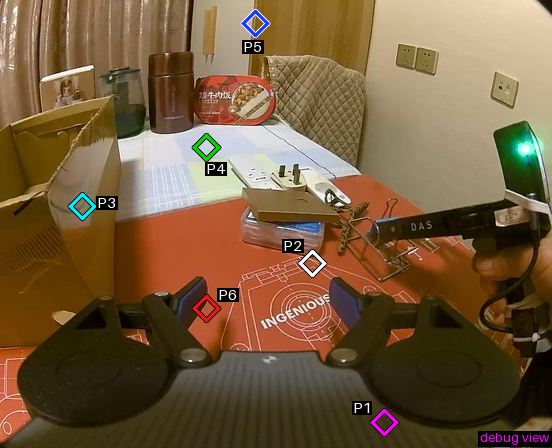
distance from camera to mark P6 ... 19.9 cm.
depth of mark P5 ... 58.6 cm.
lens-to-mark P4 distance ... 48.3 cm.
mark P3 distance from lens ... 14.8 cm.
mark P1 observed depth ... 3.6 cm.
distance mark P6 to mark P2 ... 11.4 cm.
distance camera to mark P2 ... 25.4 cm.
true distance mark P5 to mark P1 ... 81.9 cm.
